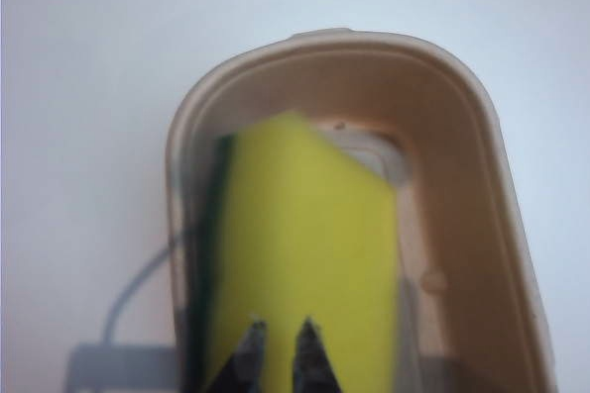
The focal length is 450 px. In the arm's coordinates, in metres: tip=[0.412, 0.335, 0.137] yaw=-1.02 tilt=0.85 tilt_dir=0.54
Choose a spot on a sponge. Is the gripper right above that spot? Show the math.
Sponge: at (301, 245)
Spot straight below the gripper: (292, 319)
Error right in the image ≈ 0.001 m
Error up in the image ≈ 0.021 m
Image right, in the arm's axes = (cos(yaw), sin(yaw)) = (cos(-1.02), sin(-1.02)) = (0.523, -0.852)
Image up, in the arm's axes = (-sin(yaw), cos(yaw)) = (0.852, 0.523)
Move = error right × image right + error up × image up = 0.001 × (0.523, -0.852) + 0.021 × (0.852, 0.523) = (0.018, 0.010) m
New position = tip + move = (0.412, 0.335) + (0.018, 0.010) = (0.430, 0.345) m
Length of the move = √(0.018² + 0.010²) = 0.021 m
Lined up (within 0.02 m)? 0.021 ≥ 0.02, so no
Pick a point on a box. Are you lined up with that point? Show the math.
Box: at (477, 175)
Spot straight below the gripper: (292, 319)
Error right in the image ≈ 0.063 m
Error up in the image ≈ 0.048 m
Image right, in the arm's axes = (cos(yaw), sin(yaw)) = (cos(-1.02), sin(-1.02)) = (0.523, -0.852)
Image up, in the arm's axes = (-sin(yaw), cos(yaw)) = (0.852, 0.523)
Move = error right × image right + error up × image up = 0.063 × (0.523, -0.852) + 0.048 × (0.852, 0.523) = (0.074, -0.029) m
New position = tip + move = (0.412, 0.335) + (0.074, -0.029) = (0.486, 0.306) m
Length of the move = √(0.074² + (-0.029)²) = 0.079 m
Lined up (within 0.02 m)? 0.079 ≥ 0.02, so no
